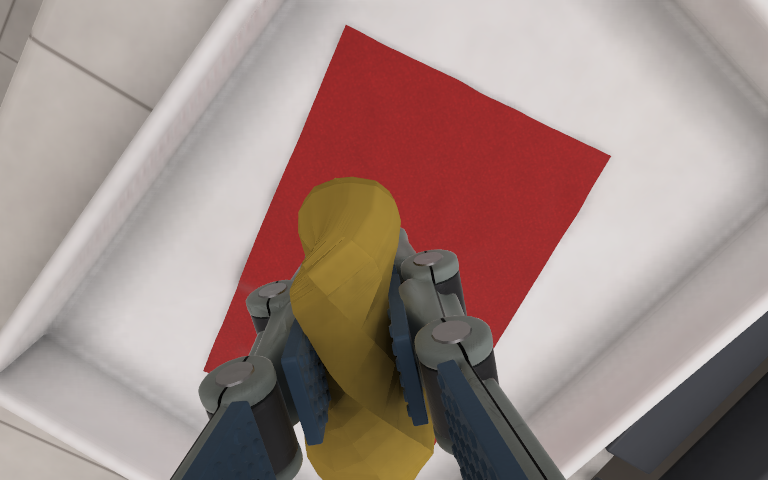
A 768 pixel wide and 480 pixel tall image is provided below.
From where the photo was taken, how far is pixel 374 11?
335 millimetres

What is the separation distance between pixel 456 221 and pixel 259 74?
165 mm

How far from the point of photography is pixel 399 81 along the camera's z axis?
349 mm

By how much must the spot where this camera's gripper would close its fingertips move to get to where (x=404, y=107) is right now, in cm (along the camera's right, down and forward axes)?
(2.1, -10.3, 18.5)

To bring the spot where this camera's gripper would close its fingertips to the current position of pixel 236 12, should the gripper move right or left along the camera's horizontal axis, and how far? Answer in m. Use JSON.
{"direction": "left", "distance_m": 0.068}

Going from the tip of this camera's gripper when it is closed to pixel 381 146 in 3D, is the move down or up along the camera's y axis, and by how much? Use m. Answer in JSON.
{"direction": "up", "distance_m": 0.079}

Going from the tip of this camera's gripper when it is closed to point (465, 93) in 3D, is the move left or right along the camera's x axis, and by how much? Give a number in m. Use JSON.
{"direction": "right", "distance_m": 0.060}

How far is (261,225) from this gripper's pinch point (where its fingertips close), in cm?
22.6

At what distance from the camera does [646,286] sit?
40.2 cm

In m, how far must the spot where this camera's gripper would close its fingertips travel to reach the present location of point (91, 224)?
0.214

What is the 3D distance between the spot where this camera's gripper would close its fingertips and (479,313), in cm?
25.3

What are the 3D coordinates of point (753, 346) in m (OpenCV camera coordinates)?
(0.291, 0.084, 0.424)

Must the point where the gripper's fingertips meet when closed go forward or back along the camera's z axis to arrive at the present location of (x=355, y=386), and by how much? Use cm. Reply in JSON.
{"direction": "back", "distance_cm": 4.5}

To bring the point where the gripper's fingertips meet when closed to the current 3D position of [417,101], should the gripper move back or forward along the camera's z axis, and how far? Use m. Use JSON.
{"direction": "forward", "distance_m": 0.184}

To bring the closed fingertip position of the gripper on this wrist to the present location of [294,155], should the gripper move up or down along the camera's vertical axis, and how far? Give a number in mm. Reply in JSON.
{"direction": "up", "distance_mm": 73}

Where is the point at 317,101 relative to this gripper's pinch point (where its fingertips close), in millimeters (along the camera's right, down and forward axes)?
(-36, -106, 182)

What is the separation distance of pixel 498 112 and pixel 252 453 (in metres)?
0.299

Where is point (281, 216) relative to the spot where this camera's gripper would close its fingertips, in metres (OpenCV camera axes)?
(-0.065, -0.032, 0.208)

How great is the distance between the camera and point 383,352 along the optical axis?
0.126 metres

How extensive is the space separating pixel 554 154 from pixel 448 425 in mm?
292
